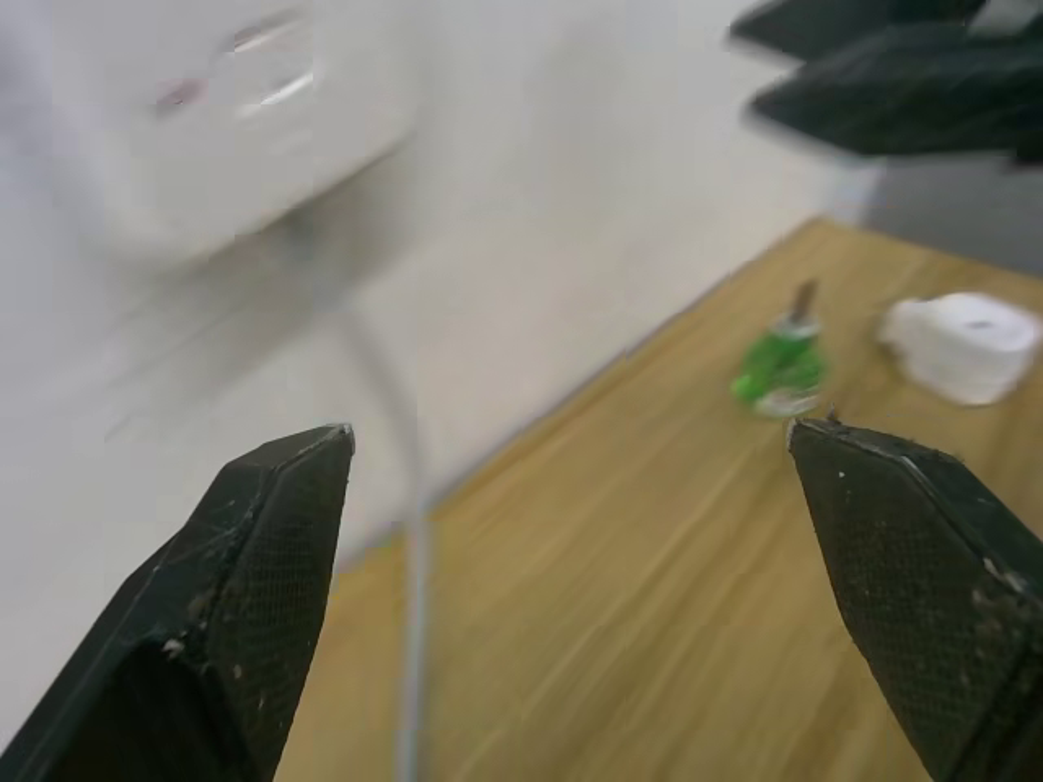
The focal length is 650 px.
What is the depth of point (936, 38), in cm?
13.0
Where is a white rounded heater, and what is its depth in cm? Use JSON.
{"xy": [968, 342], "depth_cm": 36.1}
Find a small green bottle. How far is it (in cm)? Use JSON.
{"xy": [781, 362], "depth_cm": 35.7}
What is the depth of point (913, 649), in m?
0.07
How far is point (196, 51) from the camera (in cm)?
12.4
